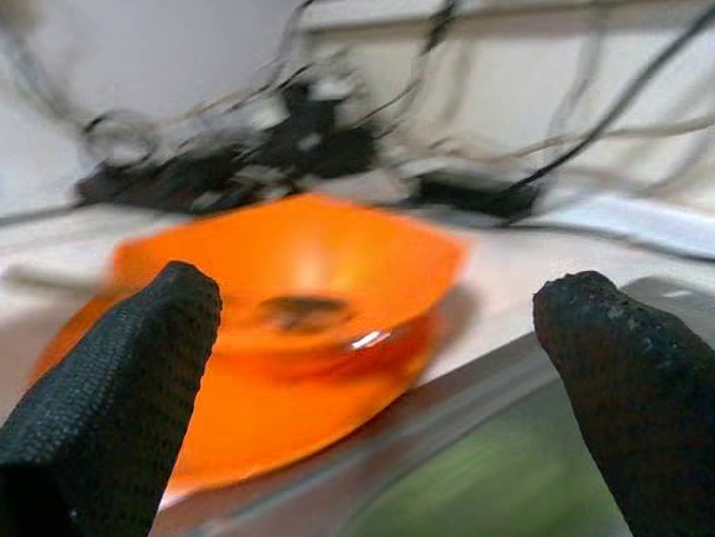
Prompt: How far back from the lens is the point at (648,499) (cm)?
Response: 7.2 centimeters

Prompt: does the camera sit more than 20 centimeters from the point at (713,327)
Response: yes

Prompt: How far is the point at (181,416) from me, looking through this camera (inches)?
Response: 3.1 inches

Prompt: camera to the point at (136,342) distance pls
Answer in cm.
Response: 7.1 centimeters

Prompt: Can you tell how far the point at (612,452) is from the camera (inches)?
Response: 3.1 inches

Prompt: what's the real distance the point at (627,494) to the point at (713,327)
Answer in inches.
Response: 12.0 inches

